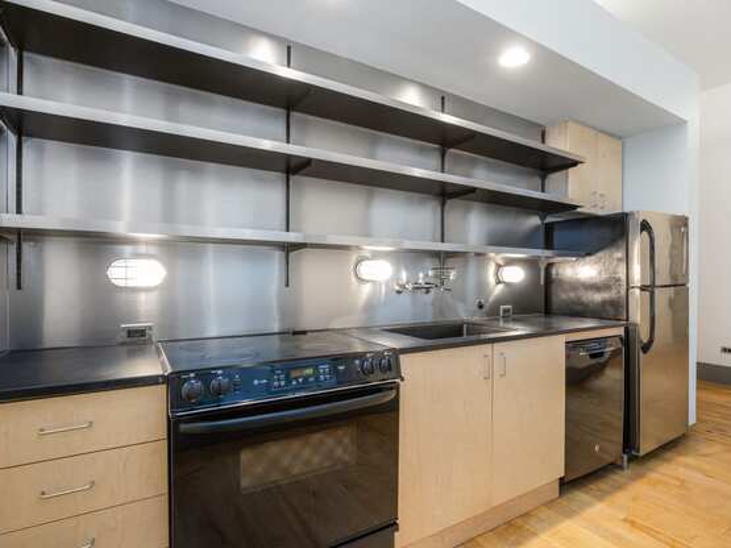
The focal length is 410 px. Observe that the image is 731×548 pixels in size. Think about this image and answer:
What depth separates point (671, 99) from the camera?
9.39 ft

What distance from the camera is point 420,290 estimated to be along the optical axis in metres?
2.55

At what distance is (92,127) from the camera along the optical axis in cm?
150

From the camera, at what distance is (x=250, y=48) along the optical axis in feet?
6.67

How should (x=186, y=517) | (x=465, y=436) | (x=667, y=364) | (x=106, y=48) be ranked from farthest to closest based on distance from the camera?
(x=667, y=364), (x=465, y=436), (x=106, y=48), (x=186, y=517)

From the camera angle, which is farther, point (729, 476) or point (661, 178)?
point (661, 178)

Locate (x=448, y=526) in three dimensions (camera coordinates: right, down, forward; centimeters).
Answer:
(37, 112, 182)

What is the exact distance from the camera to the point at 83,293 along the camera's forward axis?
170cm

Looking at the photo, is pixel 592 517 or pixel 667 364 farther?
pixel 667 364

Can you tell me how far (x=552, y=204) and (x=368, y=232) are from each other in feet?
4.52

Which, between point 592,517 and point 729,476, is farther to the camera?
point 729,476

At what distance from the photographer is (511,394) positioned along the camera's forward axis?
6.59 ft

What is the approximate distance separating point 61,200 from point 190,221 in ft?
1.56

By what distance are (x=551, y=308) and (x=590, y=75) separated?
1599 millimetres

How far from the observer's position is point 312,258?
2.19 metres

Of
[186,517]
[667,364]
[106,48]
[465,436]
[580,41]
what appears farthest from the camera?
[667,364]

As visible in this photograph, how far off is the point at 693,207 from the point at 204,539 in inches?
147

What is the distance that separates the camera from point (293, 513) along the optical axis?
1.40 m

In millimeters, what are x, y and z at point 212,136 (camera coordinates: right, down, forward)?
(-590, -534, 1605)

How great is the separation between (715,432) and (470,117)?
303 cm

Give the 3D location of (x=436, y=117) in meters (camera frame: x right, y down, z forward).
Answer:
(0.38, -0.83, 2.16)

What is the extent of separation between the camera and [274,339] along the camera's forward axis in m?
1.90

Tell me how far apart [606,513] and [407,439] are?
4.14 ft
